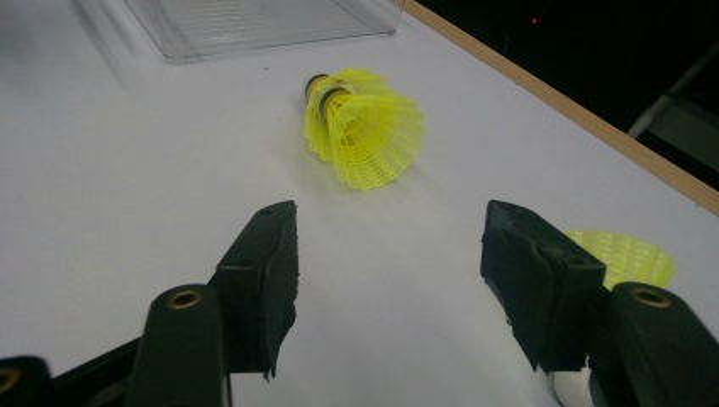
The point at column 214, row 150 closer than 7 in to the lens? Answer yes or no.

no

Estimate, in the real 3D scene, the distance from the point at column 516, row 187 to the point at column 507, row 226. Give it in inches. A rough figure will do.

8 in

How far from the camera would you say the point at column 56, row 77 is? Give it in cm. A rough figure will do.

25 cm

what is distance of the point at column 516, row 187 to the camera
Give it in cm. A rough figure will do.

28 cm

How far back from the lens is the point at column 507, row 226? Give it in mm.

85 mm

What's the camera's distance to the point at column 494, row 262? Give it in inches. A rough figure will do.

4 in

